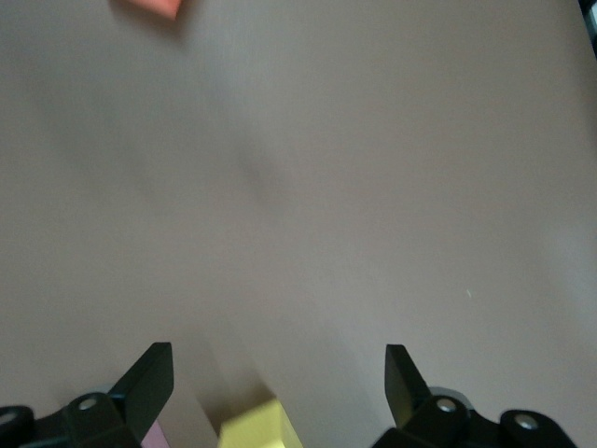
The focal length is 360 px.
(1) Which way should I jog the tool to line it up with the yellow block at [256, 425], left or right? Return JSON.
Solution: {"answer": "left"}
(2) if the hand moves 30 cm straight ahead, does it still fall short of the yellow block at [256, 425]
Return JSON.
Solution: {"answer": false}
